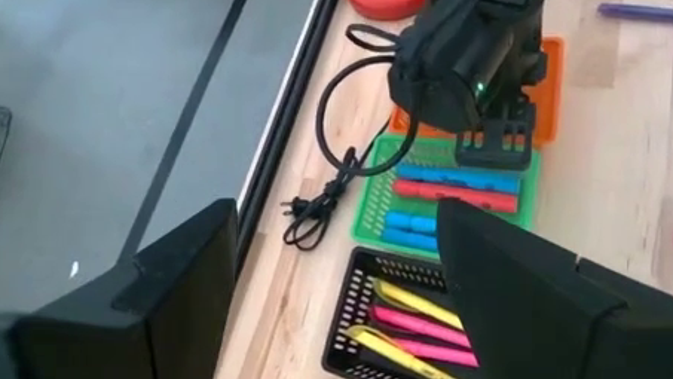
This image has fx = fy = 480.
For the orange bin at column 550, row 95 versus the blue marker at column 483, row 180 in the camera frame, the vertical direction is up.
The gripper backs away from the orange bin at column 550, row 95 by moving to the left.
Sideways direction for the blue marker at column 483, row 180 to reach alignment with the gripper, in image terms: left.
